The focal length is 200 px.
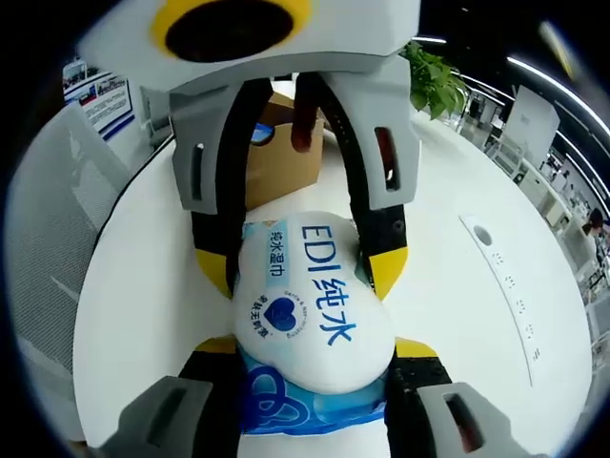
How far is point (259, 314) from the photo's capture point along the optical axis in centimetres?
8.3

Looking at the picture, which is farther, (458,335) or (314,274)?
(458,335)

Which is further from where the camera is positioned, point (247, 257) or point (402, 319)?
point (402, 319)

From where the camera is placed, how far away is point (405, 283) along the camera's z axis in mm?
177

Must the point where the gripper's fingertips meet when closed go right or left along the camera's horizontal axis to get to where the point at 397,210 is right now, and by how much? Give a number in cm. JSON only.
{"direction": "right", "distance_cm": 2.5}

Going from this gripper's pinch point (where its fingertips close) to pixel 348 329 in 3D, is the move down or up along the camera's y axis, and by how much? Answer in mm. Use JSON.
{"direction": "up", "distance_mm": 21}

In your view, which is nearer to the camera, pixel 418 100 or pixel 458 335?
pixel 458 335

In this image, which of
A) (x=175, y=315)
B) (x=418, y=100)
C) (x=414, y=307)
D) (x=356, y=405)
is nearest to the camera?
(x=356, y=405)

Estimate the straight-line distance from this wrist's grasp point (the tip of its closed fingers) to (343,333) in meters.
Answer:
0.054

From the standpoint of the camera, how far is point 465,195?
0.998ft

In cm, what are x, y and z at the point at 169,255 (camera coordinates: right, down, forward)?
(-15.3, 1.0, 17.1)

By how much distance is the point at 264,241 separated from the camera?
0.366 ft

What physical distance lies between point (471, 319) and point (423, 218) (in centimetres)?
14.3

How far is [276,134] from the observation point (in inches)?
6.76

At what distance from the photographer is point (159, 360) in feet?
0.353

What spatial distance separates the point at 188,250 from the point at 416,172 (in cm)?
20.4

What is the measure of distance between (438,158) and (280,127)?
41.7 centimetres

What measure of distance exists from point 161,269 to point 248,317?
14.7cm

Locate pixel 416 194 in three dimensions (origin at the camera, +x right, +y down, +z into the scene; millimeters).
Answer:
(155, -79, 274)

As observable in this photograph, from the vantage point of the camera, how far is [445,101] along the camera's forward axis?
33.3cm

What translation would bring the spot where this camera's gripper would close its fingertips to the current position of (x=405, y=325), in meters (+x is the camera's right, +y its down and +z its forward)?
(0.066, 0.013, 0.023)

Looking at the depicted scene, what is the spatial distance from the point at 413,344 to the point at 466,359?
12.1cm

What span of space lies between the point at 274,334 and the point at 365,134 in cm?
8.5

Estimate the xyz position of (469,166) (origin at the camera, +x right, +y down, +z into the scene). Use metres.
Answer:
(0.442, -0.228, 0.420)

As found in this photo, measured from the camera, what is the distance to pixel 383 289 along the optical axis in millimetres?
105

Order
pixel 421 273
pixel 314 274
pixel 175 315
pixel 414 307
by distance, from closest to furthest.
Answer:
1. pixel 314 274
2. pixel 175 315
3. pixel 414 307
4. pixel 421 273

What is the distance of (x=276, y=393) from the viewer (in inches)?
2.54
